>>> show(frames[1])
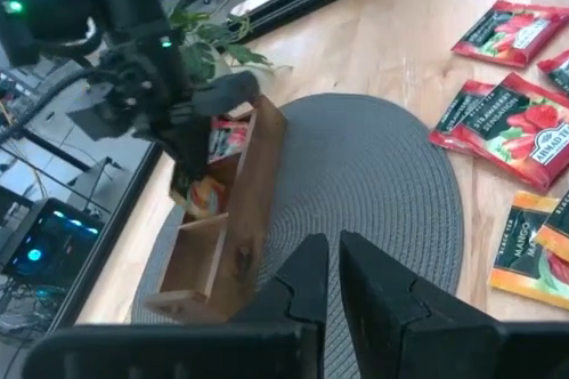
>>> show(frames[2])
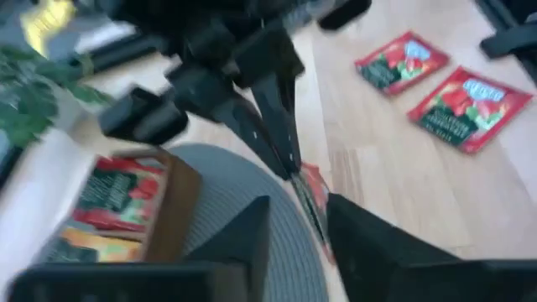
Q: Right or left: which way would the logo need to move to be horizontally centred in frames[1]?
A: left
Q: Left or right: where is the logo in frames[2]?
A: right
